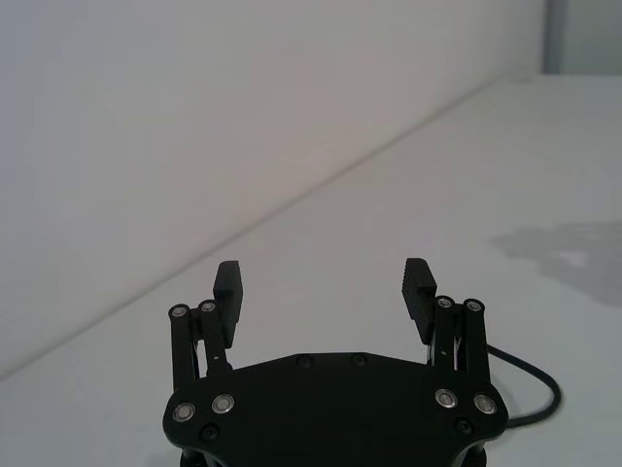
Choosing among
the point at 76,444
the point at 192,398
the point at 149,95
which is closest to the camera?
the point at 192,398

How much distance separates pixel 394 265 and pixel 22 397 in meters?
0.38

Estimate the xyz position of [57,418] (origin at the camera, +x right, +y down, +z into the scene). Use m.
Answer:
(-0.219, 0.159, 0.329)

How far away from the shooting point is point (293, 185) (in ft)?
1.76

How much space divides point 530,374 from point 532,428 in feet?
0.13

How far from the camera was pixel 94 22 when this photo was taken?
1.071 ft

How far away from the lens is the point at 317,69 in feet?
1.64

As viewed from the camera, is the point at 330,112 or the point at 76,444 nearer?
the point at 76,444

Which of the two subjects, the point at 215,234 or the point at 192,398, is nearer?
the point at 192,398

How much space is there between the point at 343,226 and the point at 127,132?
0.26m

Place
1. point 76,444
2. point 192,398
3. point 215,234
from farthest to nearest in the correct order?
point 215,234
point 76,444
point 192,398

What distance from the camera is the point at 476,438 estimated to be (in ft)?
0.29

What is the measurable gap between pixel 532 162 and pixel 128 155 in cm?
47.4

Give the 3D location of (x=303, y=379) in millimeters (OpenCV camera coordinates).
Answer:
(-2, 40, 106)

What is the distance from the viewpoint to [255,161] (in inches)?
18.97

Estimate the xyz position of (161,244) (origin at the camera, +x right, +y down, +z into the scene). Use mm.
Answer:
(-169, 11, 434)

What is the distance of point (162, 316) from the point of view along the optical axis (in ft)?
1.37

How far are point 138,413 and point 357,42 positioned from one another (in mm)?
514

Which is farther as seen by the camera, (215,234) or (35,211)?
(215,234)

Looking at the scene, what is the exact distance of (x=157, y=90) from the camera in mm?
378

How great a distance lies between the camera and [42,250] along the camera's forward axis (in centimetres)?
35.4

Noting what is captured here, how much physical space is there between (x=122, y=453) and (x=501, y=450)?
0.27m

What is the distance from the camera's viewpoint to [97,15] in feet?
1.07
